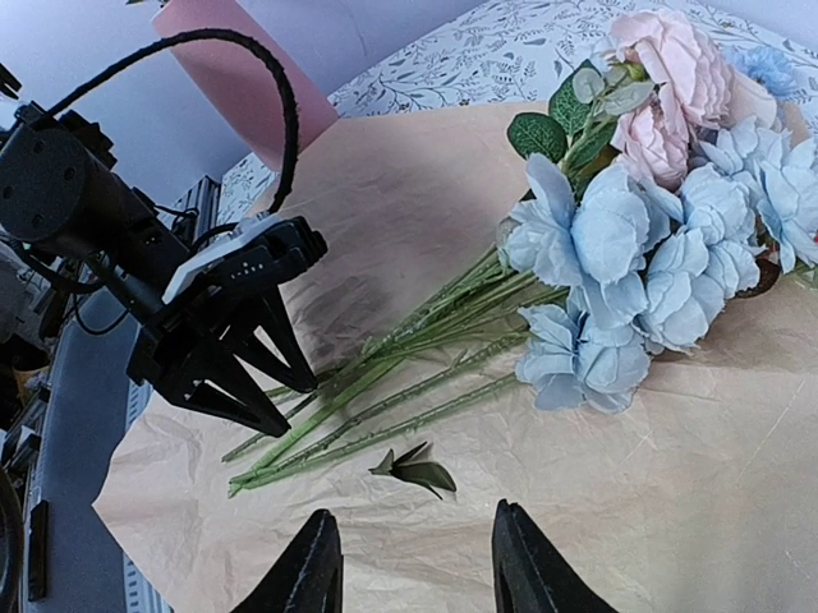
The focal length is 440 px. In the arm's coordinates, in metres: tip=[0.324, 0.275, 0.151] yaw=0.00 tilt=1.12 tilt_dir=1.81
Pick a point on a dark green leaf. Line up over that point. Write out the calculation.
Dark green leaf: pixel (566, 109)
Where the gripper would land: (537, 545)
Error right in the image ≈ 0.078 m
Error up in the image ≈ 0.207 m
Image right, in the arm's axes = (cos(yaw), sin(yaw)) = (cos(0.00), sin(0.00)) = (1.000, 0.000)
Image up, in the arm's axes = (-sin(yaw), cos(yaw)) = (0.000, 1.000)
Move = error right × image right + error up × image up = 0.078 × (1.000, 0.000) + 0.207 × (0.000, 1.000) = (0.078, 0.207) m
Target = tip + move = (0.324, 0.275) + (0.078, 0.207) = (0.402, 0.482) m
Distance to move = √(0.078² + 0.207²) = 0.221 m
Lined up to begin with (within 0.02 m)? 0.221 ≥ 0.02, so no
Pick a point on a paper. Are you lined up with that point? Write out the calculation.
Paper: pixel (678, 501)
Where the gripper would land: (537, 545)
Error right in the image ≈ 0.073 m
Error up in the image ≈ 0.006 m
Image right, in the arm's axes = (cos(yaw), sin(yaw)) = (cos(0.00), sin(0.00)) = (1.000, 0.000)
Image up, in the arm's axes = (-sin(yaw), cos(yaw)) = (0.000, 1.000)
Move = error right × image right + error up × image up = 0.073 × (1.000, 0.000) + 0.006 × (0.000, 1.000) = (0.073, 0.006) m
Target = tip + move = (0.324, 0.275) + (0.073, 0.006) = (0.397, 0.281) m
Distance to move = √(0.073² + 0.006²) = 0.073 m
Lined up (within 0.02 m)? 0.073 ≥ 0.02, so no
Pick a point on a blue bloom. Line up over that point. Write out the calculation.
Blue bloom: pixel (578, 363)
Where the gripper would land: (537, 545)
Error right in the image ≈ 0.039 m
Error up in the image ≈ 0.079 m
Image right, in the arm's axes = (cos(yaw), sin(yaw)) = (cos(0.00), sin(0.00)) = (1.000, 0.000)
Image up, in the arm's axes = (-sin(yaw), cos(yaw)) = (0.000, 1.000)
Move = error right × image right + error up × image up = 0.039 × (1.000, 0.000) + 0.079 × (0.000, 1.000) = (0.039, 0.079) m
Target = tip + move = (0.324, 0.275) + (0.039, 0.079) = (0.363, 0.354) m
Distance to move = √(0.039² + 0.079²) = 0.088 m
Lined up to begin with (within 0.02 m)? 0.088 ≥ 0.02, so no
